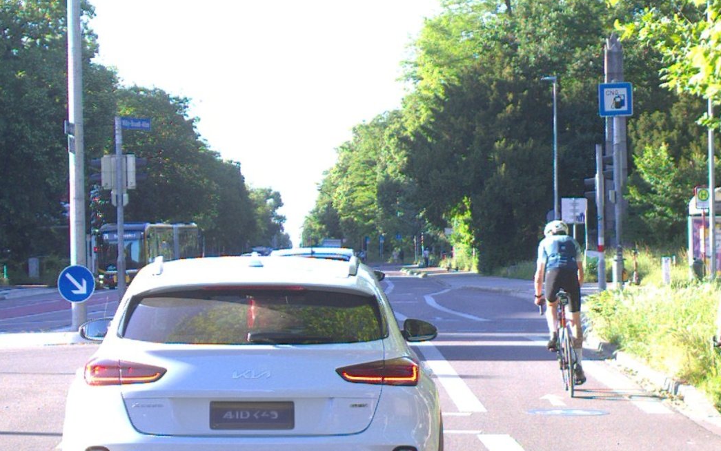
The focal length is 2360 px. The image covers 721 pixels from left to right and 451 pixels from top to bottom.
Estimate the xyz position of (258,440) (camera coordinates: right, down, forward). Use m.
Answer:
(-0.44, 0.92, 10.21)

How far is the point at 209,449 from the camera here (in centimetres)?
1034

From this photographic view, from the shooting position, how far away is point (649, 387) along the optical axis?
81.2 feet

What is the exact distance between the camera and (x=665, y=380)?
2558cm

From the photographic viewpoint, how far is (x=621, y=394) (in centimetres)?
2403

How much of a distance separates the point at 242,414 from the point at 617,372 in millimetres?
17054

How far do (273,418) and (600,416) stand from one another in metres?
11.2

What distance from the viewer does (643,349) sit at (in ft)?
97.4

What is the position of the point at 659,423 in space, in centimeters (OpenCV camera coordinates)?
(256, 169, 2027)

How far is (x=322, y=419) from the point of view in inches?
410

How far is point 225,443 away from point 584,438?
879 centimetres

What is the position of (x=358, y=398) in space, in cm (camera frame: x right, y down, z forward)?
(-1, 76, 1039)

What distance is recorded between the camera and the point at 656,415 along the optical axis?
2109 cm

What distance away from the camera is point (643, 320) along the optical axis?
31.1m

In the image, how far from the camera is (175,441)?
34.0ft
